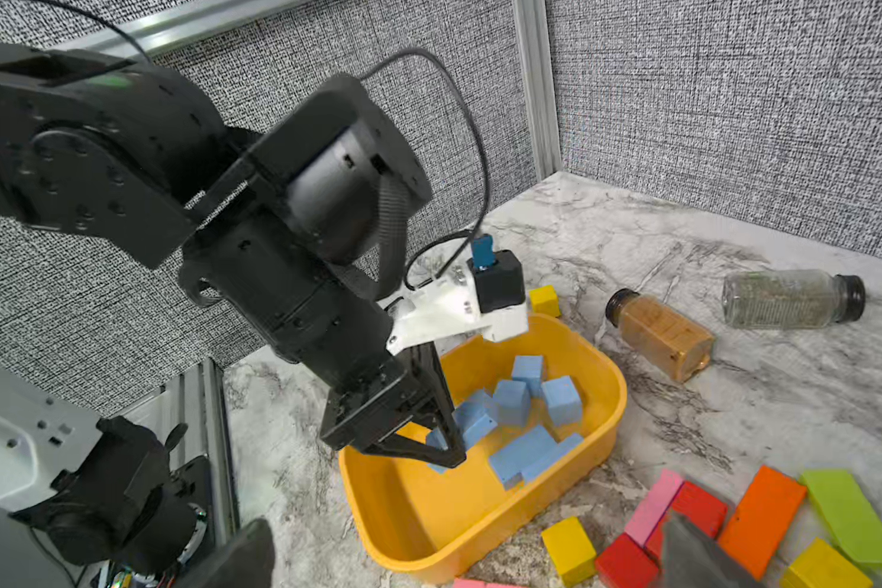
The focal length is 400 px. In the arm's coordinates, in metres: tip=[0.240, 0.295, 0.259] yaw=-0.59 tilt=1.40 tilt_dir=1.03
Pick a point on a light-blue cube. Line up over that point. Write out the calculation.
Light-blue cube: pixel (528, 373)
Going straight down, the gripper lands: below the picture
Offset right in the picture ~ 0.008 m
Offset up in the picture ~ 0.257 m
Picture right, in the arm's axes = (cos(yaw), sin(yaw)) = (cos(-0.59), sin(-0.59)) = (0.831, -0.556)
Picture up, in the arm's axes = (-sin(yaw), cos(yaw)) = (0.556, 0.831)
Move = offset right * picture right + offset up * picture up = 0.008 * (0.831, -0.556) + 0.257 * (0.556, 0.831) = (0.150, 0.209) m
New position = tip + move = (0.240, 0.295) + (0.150, 0.209) = (0.390, 0.504) m
Length of the move = sqrt(0.150**2 + 0.209**2) = 0.257 m
Lined up to begin with (within 0.02 m)? 0.257 >= 0.02, so no
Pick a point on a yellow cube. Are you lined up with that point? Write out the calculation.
Yellow cube: pixel (824, 582)
Going straight down, the gripper lands: below the picture
Offset right in the picture ~ 0.164 m
Offset up in the picture ~ 0.059 m
Picture right, in the arm's axes = (cos(yaw), sin(yaw)) = (cos(-0.59), sin(-0.59)) = (0.831, -0.556)
Picture up, in the arm's axes = (-sin(yaw), cos(yaw)) = (0.556, 0.831)
Move = offset right * picture right + offset up * picture up = 0.164 * (0.831, -0.556) + 0.059 * (0.556, 0.831) = (0.169, -0.042) m
New position = tip + move = (0.240, 0.295) + (0.169, -0.042) = (0.409, 0.253) m
Length of the move = sqrt(0.169**2 + (-0.042)**2) = 0.174 m
Lined up (within 0.02 m)? 0.174 >= 0.02, so no
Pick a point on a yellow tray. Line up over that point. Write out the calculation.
Yellow tray: pixel (430, 521)
Going straight down, the gripper lands: below the picture
Offset right in the picture ~ -0.102 m
Offset up in the picture ~ 0.140 m
Picture right, in the arm's axes = (cos(yaw), sin(yaw)) = (cos(-0.59), sin(-0.59)) = (0.831, -0.556)
Picture up, in the arm's axes = (-sin(yaw), cos(yaw)) = (0.556, 0.831)
Move = offset right * picture right + offset up * picture up = -0.102 * (0.831, -0.556) + 0.140 * (0.556, 0.831) = (-0.007, 0.173) m
New position = tip + move = (0.240, 0.295) + (-0.007, 0.173) = (0.233, 0.468) m
Length of the move = sqrt((-0.007)**2 + 0.173**2) = 0.173 m
Lined up to begin with (within 0.02 m)? 0.173 >= 0.02, so no
